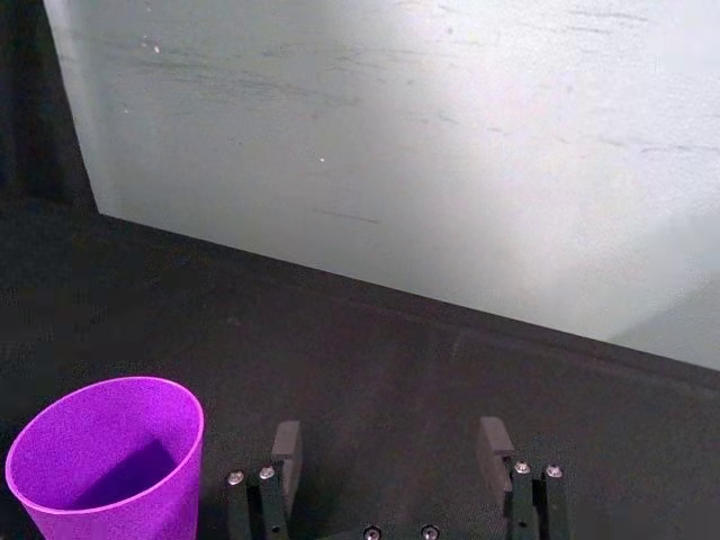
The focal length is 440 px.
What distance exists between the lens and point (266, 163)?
2.517 feet

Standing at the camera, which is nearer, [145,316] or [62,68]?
[145,316]

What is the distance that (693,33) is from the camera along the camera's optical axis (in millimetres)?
511

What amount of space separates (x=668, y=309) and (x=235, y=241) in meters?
0.740

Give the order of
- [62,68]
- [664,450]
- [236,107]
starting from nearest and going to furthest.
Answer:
[664,450]
[236,107]
[62,68]

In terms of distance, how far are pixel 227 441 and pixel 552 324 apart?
0.607 m

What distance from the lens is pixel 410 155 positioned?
2.235 ft

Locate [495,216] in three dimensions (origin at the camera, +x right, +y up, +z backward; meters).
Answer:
(0.210, 0.083, -0.679)

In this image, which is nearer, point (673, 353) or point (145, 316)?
point (145, 316)

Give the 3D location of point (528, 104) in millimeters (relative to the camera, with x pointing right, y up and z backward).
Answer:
(230, 227, -599)

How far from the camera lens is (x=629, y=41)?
1.751 ft

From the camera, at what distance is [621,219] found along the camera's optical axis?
0.622 m

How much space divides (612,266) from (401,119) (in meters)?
0.383

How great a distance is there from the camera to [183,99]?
2.519ft

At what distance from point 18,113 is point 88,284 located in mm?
560

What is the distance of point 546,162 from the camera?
62.3cm

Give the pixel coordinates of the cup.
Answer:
(106, 457)

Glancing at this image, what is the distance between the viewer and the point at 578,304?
2.282 ft
